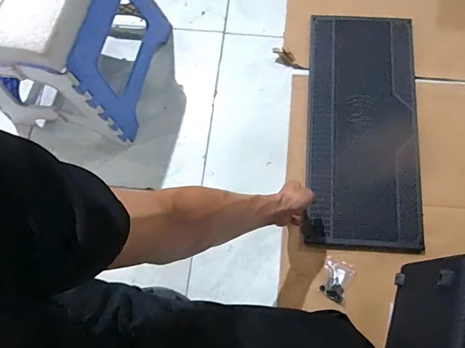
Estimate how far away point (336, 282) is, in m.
0.72
